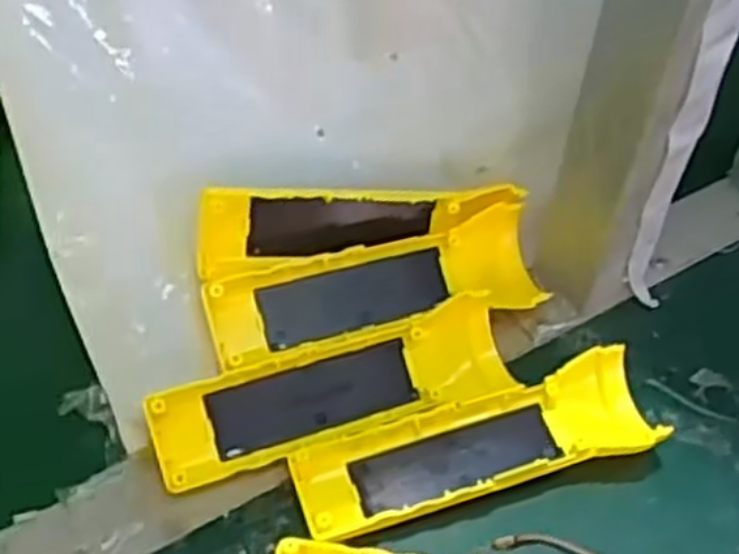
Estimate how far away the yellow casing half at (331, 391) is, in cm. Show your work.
Edge pixels: (153, 451), (494, 338)
True size ≈ 16.1 cm
Size in pixels = √((494 − 153)² + (451 − 338)²) = 359 px
Focal length ≈ 990 px
Depth = focal length × true size ÷ size in pixels = 990 × 16.1 ÷ 359 = 44.4 cm
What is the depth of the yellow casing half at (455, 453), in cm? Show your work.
Edge pixels: (298, 503), (631, 392)
True size ≈ 15.5 cm
Size in pixels = √((631 − 298)² + (503 − 392)²) = 351 px
Depth = focal length × true size ÷ size in pixels = 990 × 15.5 ÷ 351 = 43.7 cm
